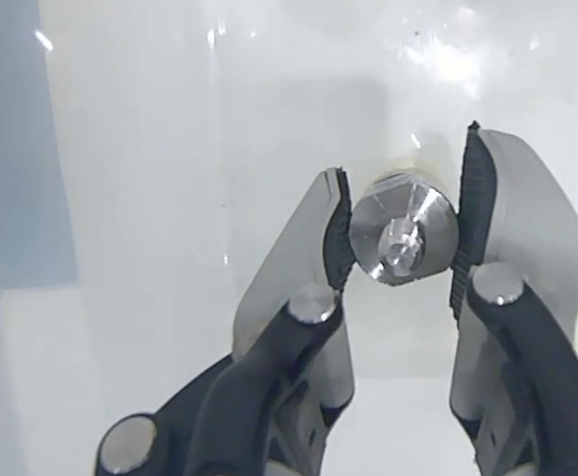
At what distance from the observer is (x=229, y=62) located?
0.554ft

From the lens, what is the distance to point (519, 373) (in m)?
0.07

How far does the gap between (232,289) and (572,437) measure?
14.4cm

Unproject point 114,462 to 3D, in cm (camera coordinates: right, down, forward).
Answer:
(-2.3, 3.0, 8.0)

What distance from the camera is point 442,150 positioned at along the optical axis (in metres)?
0.16

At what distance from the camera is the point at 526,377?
72 mm

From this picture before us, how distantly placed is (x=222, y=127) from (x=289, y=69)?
0.097ft

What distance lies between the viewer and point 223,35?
16.6 cm

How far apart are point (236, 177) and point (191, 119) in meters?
0.02

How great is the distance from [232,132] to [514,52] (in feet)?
0.32

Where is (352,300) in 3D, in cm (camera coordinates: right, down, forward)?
(2.1, 2.2, 18.7)

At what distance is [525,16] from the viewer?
142mm

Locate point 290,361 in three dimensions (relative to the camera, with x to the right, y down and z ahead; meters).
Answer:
(0.000, 0.019, 0.084)

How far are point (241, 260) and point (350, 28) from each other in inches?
3.50

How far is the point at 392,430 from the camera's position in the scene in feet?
0.66

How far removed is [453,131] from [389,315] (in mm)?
71

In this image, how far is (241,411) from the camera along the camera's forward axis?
0.08m

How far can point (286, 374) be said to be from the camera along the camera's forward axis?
0.271 ft
